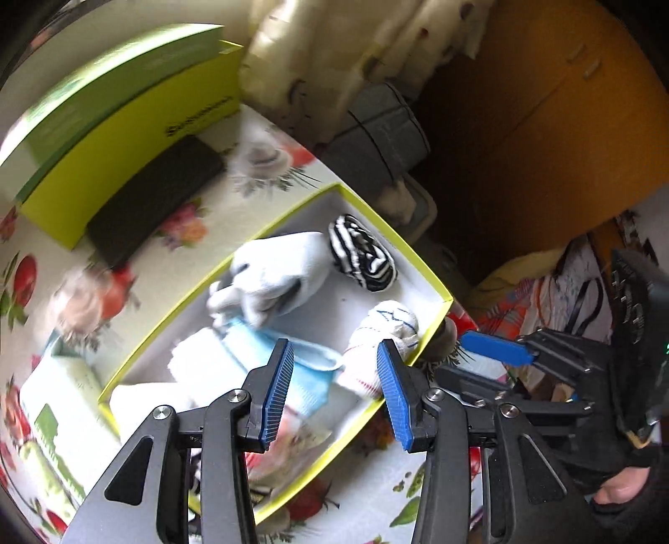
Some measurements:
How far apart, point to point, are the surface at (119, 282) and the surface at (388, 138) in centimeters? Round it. 58
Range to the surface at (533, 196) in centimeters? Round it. 61
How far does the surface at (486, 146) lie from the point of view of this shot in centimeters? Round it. 62
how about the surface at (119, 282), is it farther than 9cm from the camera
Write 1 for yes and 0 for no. 1
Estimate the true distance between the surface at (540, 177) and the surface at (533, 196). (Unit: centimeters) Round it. 7
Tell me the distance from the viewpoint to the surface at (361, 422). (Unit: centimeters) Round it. 17
